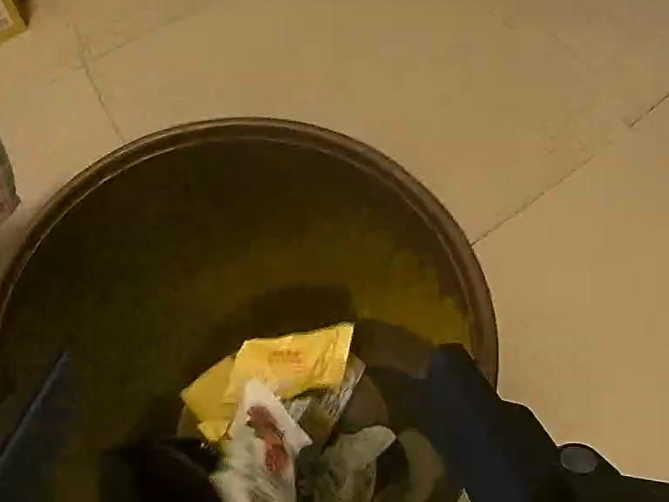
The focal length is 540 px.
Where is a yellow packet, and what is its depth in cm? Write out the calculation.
Pixel: (296, 362)
Opposite edges: (227, 381), (349, 348)
Size in the image = sqrt((349 - 227)^2 + (381 - 348)^2) = 126 px
Physical size: about 10.7 cm
Depth = focal length * physical size / size in the image = 540 * 10.7 / 126 = 45.9 cm
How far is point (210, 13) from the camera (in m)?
0.85
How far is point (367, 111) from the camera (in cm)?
67.2
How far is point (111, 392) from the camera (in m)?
0.36
